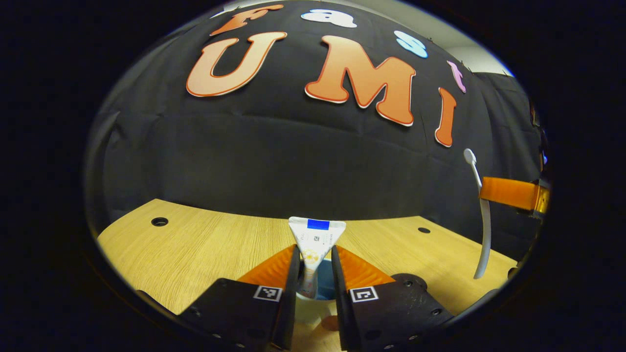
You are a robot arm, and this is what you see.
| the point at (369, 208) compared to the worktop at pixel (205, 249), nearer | the worktop at pixel (205, 249) |
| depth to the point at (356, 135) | 0.410 metres |
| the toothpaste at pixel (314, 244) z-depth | 0.137 metres |
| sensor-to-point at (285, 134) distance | 0.384 metres |
